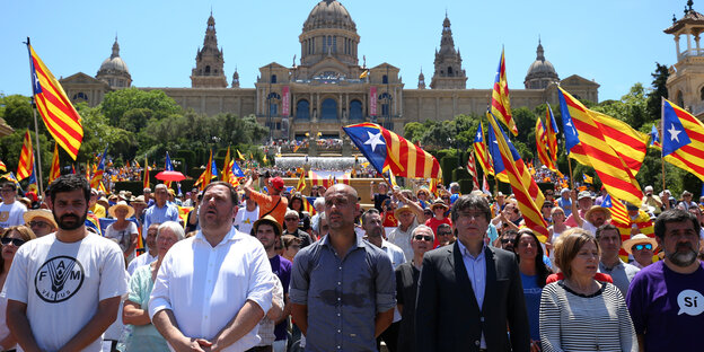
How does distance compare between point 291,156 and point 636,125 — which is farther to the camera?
point 291,156

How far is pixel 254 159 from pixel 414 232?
4248cm

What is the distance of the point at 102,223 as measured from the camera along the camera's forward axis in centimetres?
819

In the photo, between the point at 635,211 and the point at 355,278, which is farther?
the point at 635,211

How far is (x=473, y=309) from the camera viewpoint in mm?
3322

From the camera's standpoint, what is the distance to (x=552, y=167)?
39.5 ft

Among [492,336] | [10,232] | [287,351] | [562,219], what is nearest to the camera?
[492,336]

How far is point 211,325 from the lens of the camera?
3119mm

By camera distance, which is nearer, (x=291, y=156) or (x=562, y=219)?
(x=562, y=219)

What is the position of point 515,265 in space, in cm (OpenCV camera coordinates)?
(100, 55, 346)

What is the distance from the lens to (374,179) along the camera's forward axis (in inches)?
1158

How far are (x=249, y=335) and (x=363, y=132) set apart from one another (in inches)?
221

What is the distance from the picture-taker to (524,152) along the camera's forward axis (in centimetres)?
4775

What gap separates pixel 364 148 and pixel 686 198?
6.22 meters

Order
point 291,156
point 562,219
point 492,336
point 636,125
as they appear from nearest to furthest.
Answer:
point 492,336
point 562,219
point 636,125
point 291,156

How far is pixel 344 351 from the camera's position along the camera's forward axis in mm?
3342

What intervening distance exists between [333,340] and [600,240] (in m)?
2.45

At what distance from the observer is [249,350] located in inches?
134

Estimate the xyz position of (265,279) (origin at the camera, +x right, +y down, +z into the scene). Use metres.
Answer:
(-0.51, 0.61, 3.32)

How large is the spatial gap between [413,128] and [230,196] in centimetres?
6584

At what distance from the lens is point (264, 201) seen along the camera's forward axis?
7.05 m

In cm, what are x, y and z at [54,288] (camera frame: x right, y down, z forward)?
(-172, 65, 325)

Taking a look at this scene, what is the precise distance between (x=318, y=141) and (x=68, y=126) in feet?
152
